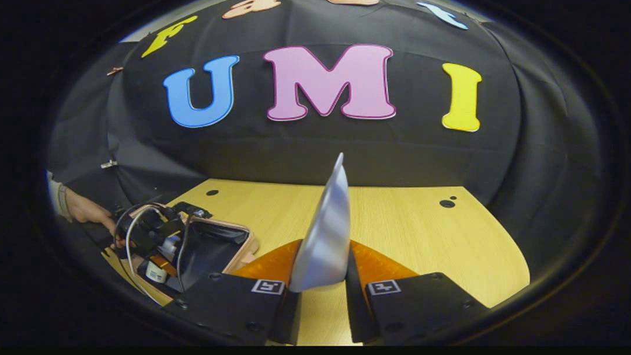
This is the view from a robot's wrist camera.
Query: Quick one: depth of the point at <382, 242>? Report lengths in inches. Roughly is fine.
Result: 14
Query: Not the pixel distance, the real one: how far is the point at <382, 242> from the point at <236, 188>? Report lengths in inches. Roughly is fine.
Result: 23
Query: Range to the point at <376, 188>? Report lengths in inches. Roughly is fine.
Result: 24
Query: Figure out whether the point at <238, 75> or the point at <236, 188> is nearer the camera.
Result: point at <238, 75>
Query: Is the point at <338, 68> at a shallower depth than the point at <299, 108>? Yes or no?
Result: Yes.
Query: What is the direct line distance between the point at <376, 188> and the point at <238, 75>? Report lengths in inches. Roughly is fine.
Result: 25
